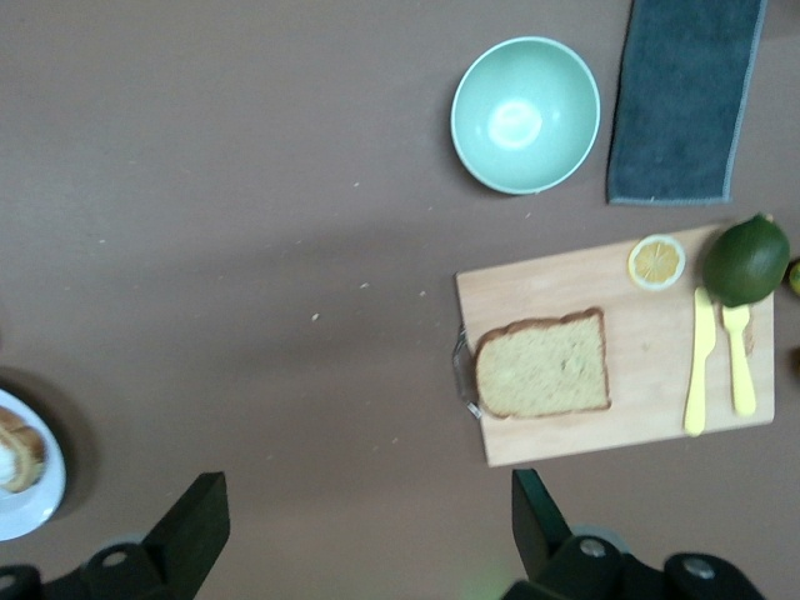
Exceeds 10 inches in width: the slice at (540, 368)? Reply YES or NO. -> NO
